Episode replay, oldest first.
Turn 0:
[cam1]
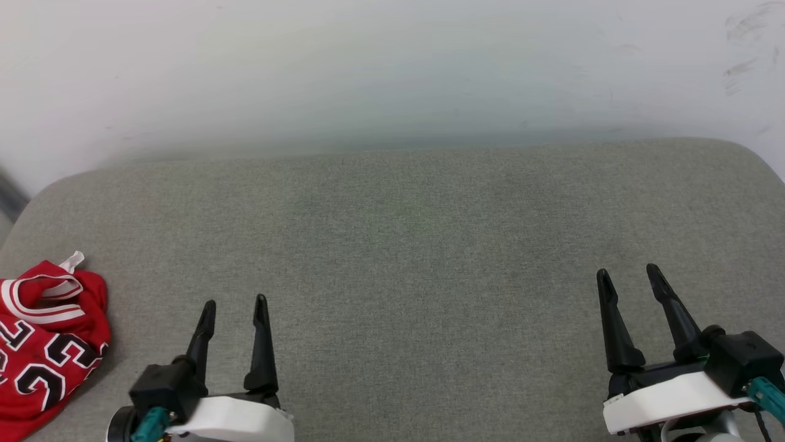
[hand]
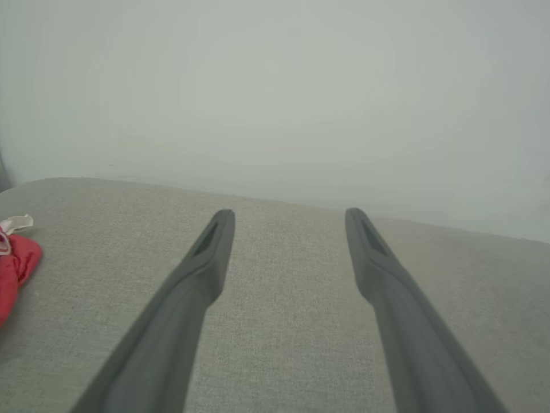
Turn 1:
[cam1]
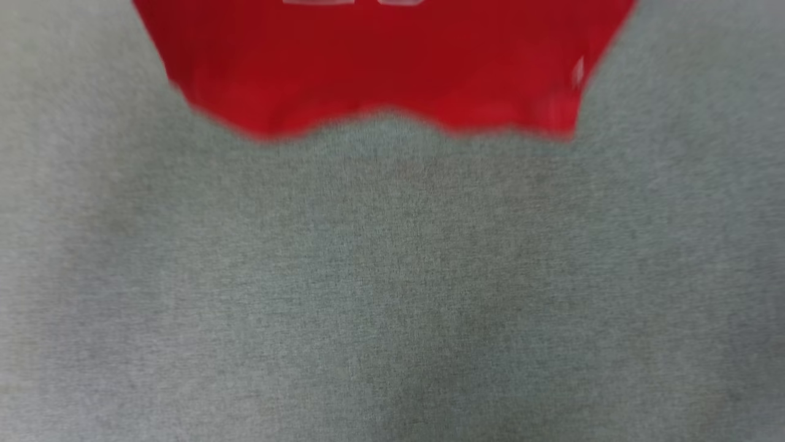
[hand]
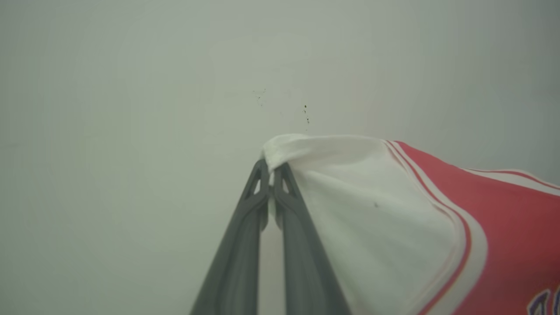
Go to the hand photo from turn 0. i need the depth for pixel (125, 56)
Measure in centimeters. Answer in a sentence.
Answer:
It's about 56.9cm away.
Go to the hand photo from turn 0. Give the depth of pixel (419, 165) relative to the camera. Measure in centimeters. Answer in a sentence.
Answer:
It's 64.4cm away.
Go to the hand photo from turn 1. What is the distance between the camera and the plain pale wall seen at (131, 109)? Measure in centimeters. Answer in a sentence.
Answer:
It's 40.2cm away.
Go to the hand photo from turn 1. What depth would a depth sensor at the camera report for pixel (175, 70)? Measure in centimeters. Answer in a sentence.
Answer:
I'd estimate 45.3cm.
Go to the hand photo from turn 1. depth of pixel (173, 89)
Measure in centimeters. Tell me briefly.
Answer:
About 45.3cm.
